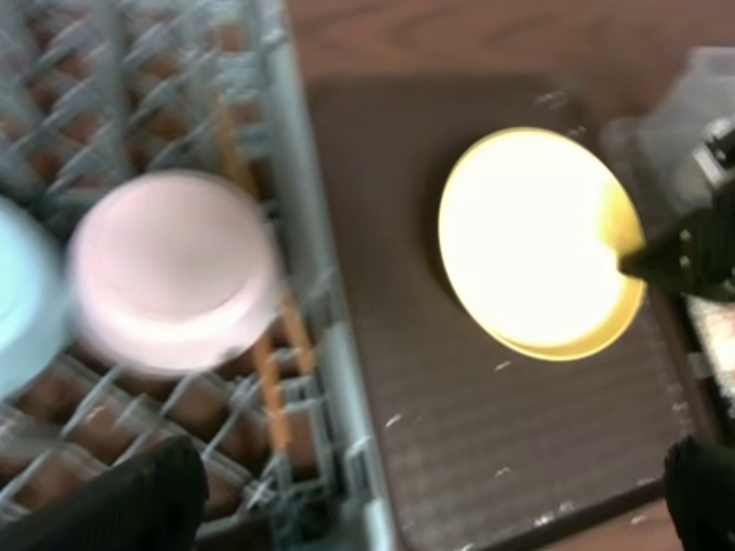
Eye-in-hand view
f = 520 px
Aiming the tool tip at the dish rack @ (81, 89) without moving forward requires 24.7 centimeters left and 3.5 centimeters up.
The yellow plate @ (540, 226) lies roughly 39.5 centimeters from the fingertips.
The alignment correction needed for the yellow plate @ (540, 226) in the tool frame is 10.0 centimeters right and 8.9 centimeters down.
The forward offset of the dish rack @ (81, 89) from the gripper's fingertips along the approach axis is 31.4 centimeters.
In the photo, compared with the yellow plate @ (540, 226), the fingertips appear lower.
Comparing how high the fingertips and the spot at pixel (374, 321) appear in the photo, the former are lower.
